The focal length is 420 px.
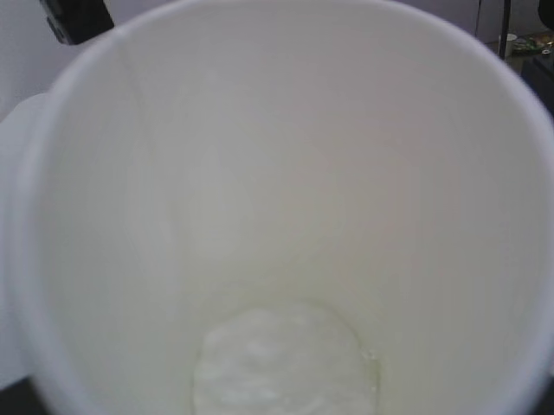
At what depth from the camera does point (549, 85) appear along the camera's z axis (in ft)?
1.283

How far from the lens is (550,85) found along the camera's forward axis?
0.389 metres
